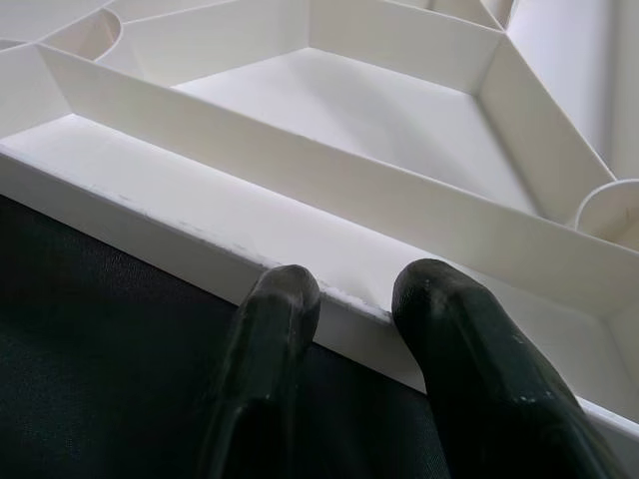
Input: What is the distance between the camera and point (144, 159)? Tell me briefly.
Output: Looking through the camera, point (144, 159) is about 16.8 centimetres away.
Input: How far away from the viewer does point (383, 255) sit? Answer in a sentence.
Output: The distance between the camera and point (383, 255) comes out to 14.3 centimetres.
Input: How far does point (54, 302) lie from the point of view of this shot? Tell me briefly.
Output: By my estimate, point (54, 302) is 12.4 centimetres from the camera.
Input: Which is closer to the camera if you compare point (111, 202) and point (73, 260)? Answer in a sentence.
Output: For point (111, 202) versus point (73, 260), closer to the camera is point (111, 202).
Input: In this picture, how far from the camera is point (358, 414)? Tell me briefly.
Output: Point (358, 414) appears at a camera distance of 10.6 centimetres.
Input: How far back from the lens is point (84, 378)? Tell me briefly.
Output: The range from the camera to point (84, 378) is 11.2 centimetres.
